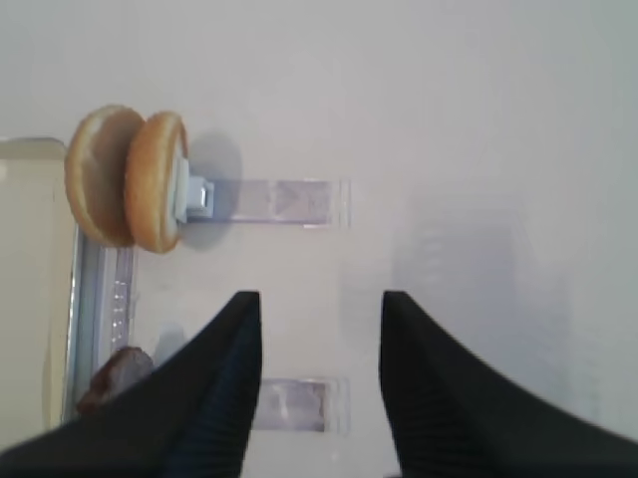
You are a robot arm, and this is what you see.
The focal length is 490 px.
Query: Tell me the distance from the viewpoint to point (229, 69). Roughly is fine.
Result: Relative to the camera, point (229, 69) sits at a depth of 39 centimetres.
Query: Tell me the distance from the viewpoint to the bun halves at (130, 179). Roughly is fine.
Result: Relative to the camera, the bun halves at (130, 179) sits at a depth of 29 centimetres.
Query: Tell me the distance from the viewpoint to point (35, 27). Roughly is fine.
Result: Relative to the camera, point (35, 27) sits at a depth of 40 centimetres.
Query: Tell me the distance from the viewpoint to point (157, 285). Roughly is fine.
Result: Relative to the camera, point (157, 285) sits at a depth of 37 centimetres.
